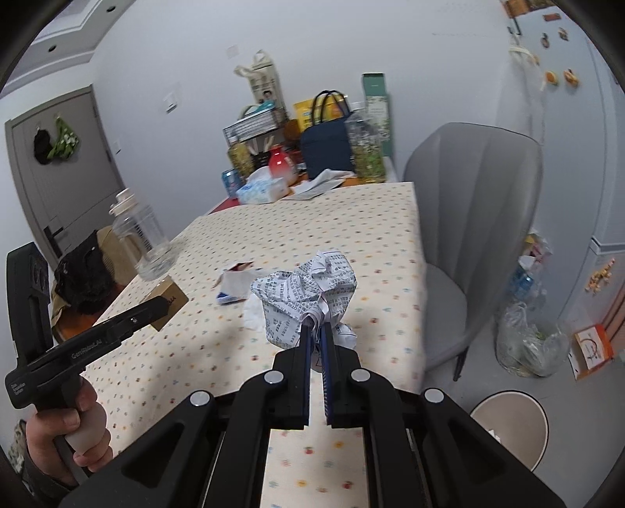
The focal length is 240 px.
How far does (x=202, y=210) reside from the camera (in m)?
1.361

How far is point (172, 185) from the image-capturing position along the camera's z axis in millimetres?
1296

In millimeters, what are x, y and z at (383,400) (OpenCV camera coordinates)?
(21, 39, 61)

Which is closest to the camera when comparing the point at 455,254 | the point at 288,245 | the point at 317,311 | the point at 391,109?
the point at 317,311

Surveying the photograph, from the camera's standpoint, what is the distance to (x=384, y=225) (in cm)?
42.0

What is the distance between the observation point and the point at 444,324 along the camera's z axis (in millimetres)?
541

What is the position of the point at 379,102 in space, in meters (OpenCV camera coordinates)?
(0.256, -0.634, 0.738)

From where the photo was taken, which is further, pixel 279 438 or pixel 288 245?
pixel 288 245

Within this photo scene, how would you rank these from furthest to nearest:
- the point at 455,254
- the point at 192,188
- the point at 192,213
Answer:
the point at 192,213 → the point at 192,188 → the point at 455,254

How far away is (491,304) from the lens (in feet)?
1.375

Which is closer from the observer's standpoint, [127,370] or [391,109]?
[127,370]

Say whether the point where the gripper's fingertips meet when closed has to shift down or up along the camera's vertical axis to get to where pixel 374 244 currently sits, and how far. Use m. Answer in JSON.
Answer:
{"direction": "up", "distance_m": 0.074}

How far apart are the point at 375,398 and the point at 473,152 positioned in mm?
691

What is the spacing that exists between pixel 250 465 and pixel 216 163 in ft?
4.465

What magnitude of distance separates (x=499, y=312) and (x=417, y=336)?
0.918 metres

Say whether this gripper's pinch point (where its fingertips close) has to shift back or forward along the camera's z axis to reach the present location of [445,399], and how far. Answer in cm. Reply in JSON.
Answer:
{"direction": "back", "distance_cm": 7.1}

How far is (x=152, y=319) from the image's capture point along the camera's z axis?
0.550ft

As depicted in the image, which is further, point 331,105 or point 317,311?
point 331,105

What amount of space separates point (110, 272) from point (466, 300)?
1.142m

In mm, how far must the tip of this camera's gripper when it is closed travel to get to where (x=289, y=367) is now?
45

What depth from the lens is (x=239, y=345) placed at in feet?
0.909

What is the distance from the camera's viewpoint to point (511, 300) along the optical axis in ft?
2.441

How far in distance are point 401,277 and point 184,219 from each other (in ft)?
5.080

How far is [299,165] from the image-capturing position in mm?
860

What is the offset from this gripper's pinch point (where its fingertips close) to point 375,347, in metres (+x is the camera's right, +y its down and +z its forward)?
(0.064, 0.045, 0.102)

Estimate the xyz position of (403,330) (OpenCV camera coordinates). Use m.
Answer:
(0.098, 0.067, 0.239)

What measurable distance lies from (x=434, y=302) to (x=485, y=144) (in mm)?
466
